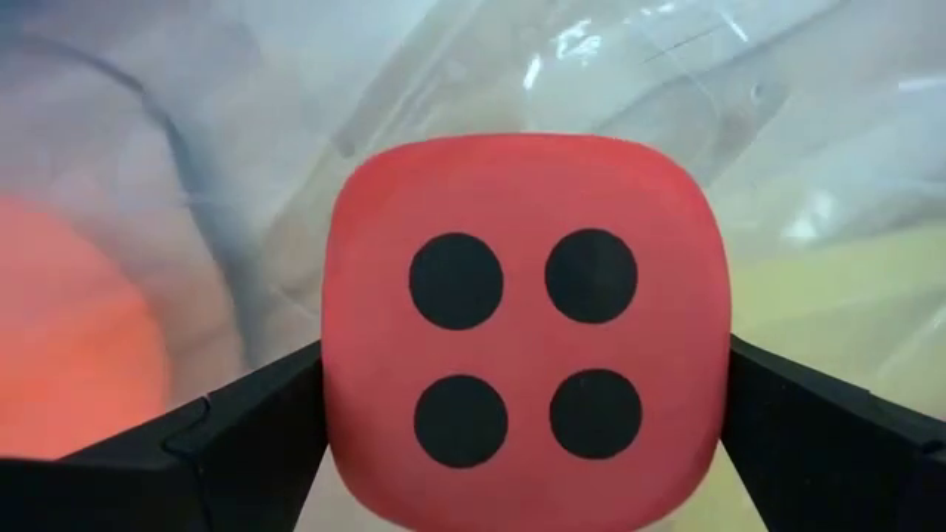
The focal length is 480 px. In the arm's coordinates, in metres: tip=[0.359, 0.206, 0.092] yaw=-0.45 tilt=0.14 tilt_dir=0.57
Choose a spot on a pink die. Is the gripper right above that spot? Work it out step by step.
Pink die: at (526, 325)
Where the gripper would land: (521, 354)
Error right in the picture ≈ -0.003 m
Error up in the picture ≈ 0.016 m
Picture right, in the arm's axes = (cos(yaw), sin(yaw)) = (cos(-0.45), sin(-0.45)) = (0.900, -0.435)
Picture up, in the arm's axes = (-sin(yaw), cos(yaw)) = (0.435, 0.900)
Move = error right × picture right + error up × picture up = -0.003 × (0.900, -0.435) + 0.016 × (0.435, 0.900) = (0.004, 0.016) m
Target = tip + move = (0.359, 0.206) + (0.004, 0.016) = (0.363, 0.222) m
Length of the move = √(0.004² + 0.016²) = 0.016 m
Lined up (within 0.02 m)? 0.016 < 0.02, so yes
